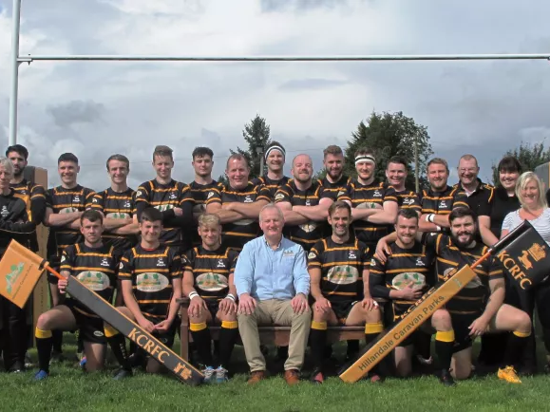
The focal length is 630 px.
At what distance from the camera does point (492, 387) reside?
501 cm

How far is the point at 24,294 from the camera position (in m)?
5.43

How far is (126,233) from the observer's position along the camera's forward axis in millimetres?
6213

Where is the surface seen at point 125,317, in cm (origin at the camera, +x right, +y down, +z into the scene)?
(-127, 95, 532)

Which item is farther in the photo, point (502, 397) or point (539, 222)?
point (539, 222)

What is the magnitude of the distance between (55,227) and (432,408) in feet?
13.6

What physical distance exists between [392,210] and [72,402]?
3287mm

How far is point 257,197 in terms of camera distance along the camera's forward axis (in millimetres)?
6285

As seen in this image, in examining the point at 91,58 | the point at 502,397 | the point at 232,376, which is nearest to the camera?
the point at 502,397

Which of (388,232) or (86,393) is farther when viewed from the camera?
(388,232)

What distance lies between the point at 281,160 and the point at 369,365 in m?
2.36

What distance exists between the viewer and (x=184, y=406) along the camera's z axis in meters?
4.44

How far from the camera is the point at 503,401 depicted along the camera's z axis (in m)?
4.60

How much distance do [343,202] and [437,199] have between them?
46.5 inches

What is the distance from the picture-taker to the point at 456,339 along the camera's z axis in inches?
214

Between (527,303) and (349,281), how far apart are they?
5.46 ft

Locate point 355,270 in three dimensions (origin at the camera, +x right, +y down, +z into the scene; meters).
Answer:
(0.74, 0.59, 5.71)

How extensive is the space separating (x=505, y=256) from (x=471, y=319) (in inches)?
25.0

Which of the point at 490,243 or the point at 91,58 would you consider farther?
the point at 91,58

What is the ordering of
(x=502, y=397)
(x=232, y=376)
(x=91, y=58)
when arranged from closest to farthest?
(x=502, y=397), (x=232, y=376), (x=91, y=58)

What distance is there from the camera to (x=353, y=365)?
519 cm

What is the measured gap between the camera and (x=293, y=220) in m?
6.11

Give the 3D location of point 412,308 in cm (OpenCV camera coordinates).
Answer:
(114, 85, 520)
